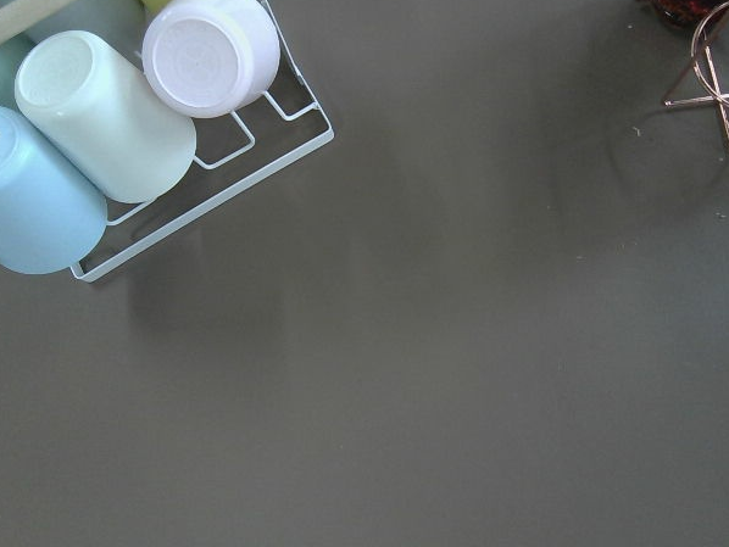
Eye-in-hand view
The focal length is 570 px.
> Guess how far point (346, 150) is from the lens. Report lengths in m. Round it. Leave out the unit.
0.44
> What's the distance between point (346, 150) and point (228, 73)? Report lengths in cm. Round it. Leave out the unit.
15
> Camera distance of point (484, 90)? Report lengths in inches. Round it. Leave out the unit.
17
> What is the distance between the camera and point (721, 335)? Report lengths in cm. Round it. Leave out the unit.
38
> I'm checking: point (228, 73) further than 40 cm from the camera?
No
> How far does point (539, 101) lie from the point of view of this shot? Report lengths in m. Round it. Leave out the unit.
0.43
